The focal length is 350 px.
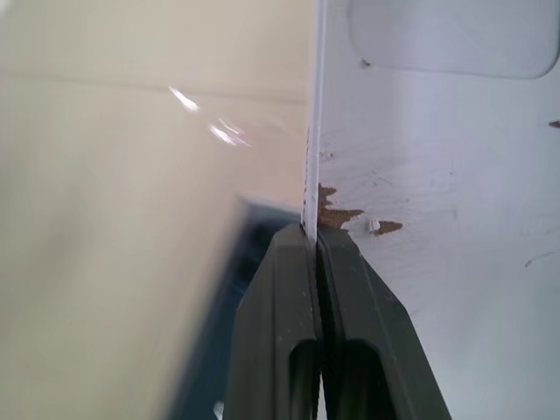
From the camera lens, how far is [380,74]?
124 mm

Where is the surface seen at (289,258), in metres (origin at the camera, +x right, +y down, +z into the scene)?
(0.003, 0.010, 0.073)

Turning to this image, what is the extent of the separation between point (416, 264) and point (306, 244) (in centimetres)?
5.5

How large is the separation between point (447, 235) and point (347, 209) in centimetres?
3.6

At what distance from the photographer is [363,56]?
0.13m

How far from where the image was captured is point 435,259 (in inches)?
4.56

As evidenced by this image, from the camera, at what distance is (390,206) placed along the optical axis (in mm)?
118

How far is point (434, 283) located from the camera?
0.11m

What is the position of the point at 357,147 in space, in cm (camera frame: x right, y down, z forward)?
(2.8, -2.2, 11.9)

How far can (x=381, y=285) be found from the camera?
0.07 m

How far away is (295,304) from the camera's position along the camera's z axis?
63 mm

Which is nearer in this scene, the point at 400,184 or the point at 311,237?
the point at 311,237

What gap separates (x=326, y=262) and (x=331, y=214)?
43mm

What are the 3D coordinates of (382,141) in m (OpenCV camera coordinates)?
(0.038, -0.024, 0.120)

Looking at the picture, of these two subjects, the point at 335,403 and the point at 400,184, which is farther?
the point at 400,184

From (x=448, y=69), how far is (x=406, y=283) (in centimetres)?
8.1

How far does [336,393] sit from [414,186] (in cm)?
7.9

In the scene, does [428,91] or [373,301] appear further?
[428,91]

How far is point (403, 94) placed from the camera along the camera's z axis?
12.3 centimetres

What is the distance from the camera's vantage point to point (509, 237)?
117mm
